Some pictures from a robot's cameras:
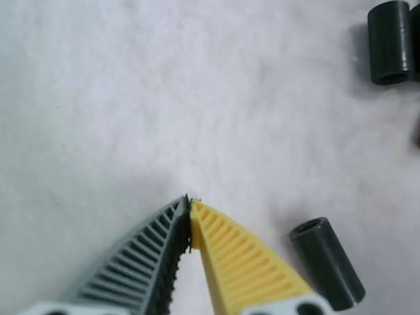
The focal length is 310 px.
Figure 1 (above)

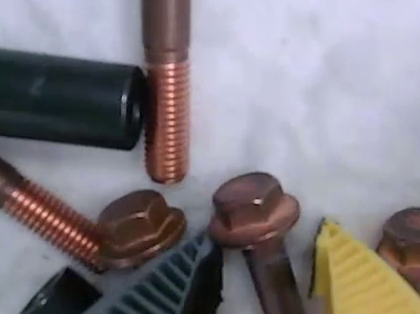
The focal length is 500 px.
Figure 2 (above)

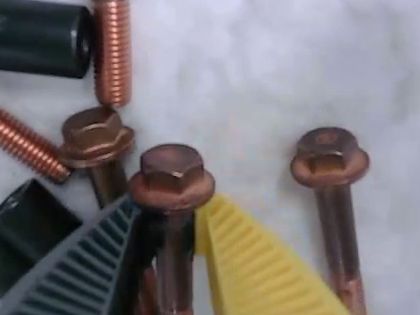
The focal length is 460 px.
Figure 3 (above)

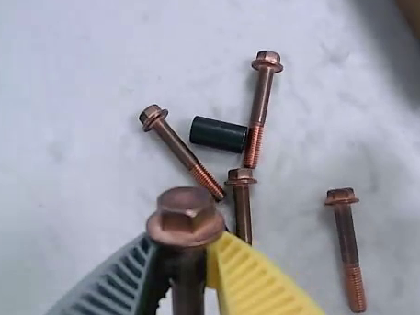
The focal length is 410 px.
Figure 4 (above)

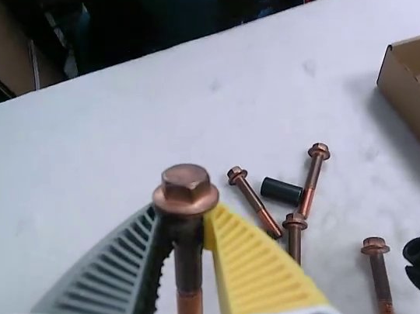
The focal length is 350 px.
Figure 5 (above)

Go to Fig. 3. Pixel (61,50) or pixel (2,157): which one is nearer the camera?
pixel (61,50)

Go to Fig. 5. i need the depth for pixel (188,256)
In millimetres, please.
121 millimetres

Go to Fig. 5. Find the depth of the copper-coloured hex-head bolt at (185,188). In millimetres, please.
112 millimetres

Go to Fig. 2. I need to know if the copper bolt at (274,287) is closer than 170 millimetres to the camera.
yes

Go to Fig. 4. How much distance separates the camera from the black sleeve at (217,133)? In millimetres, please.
261 millimetres

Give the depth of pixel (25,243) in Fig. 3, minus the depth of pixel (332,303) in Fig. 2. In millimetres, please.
35 millimetres

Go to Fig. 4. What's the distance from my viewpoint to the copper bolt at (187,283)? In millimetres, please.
115 millimetres

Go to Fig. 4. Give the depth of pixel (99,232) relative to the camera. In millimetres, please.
270 millimetres

